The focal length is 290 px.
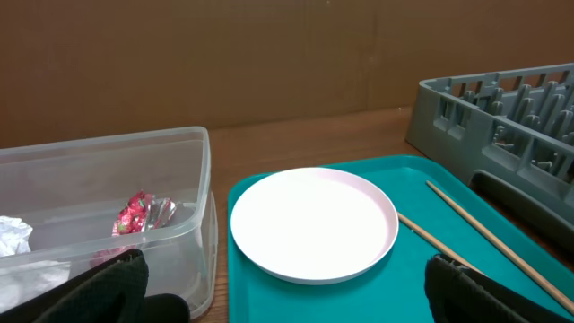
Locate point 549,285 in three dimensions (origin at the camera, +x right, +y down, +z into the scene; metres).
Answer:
(0.232, 0.109, 0.256)

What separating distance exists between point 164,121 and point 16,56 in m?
0.249

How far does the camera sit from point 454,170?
0.421 metres

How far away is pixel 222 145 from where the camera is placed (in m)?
0.538

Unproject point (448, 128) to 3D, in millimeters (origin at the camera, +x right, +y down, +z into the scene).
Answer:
(236, -50, 425)

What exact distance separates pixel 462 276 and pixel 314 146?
0.447 meters

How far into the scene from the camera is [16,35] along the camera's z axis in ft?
1.542

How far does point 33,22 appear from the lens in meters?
0.466

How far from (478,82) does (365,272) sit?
42.9cm

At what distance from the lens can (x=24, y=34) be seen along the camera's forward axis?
0.471 metres

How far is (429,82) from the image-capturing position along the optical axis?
0.483 m

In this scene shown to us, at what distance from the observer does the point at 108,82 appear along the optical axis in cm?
52.8

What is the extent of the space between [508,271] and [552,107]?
0.393m

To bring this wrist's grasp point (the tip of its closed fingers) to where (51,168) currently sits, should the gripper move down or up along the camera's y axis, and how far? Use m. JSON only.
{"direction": "up", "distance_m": 0.027}

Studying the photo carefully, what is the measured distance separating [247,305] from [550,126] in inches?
22.20

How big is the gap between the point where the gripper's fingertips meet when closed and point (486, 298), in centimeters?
5.5

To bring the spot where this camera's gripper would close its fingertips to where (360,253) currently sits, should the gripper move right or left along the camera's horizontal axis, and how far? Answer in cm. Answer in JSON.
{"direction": "right", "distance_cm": 7.4}

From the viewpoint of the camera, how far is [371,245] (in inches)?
11.91

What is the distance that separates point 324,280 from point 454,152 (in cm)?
28.8

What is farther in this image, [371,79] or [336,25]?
[371,79]

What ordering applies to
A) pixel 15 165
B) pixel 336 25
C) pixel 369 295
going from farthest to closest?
pixel 336 25
pixel 15 165
pixel 369 295

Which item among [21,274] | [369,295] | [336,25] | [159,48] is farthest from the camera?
[336,25]

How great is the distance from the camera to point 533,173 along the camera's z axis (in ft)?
1.052

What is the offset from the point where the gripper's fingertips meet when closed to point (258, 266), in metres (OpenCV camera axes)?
(-0.026, 0.063, 0.177)

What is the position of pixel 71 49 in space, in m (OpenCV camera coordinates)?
(-0.371, -0.193, 0.493)

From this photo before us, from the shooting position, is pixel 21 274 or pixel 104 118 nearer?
pixel 21 274

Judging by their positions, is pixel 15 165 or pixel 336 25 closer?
pixel 15 165
